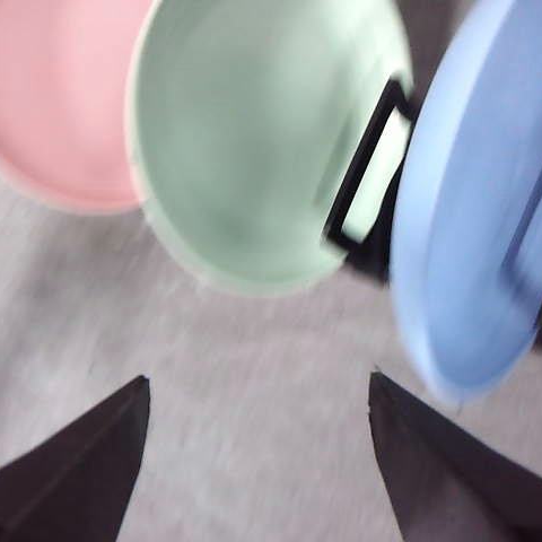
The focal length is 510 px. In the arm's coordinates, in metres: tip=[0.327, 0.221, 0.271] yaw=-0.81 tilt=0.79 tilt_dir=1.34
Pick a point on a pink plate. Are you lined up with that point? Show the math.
Pink plate: at (45, 101)
Going straight down, the gripper lands at: (432, 403)
Offset right in the image ≈ -0.237 m
Offset up in the image ≈ 0.213 m
Image right, in the arm's axes = (cos(yaw), sin(yaw)) = (cos(-0.81), sin(-0.81)) = (0.689, -0.724)
Image up, in the arm's axes = (-sin(yaw), cos(yaw)) = (0.724, 0.689)
Move = offset right × image right + offset up × image up = -0.237 × (0.689, -0.724) + 0.213 × (0.724, 0.689) = (-0.009, 0.318) m
Target = tip + move = (0.327, 0.221) + (-0.009, 0.318) = (0.318, 0.539) m
Distance to move = √((-0.009)² + 0.318²) = 0.318 m
Lined up (within 0.02 m)? 0.318 ≥ 0.02, so no
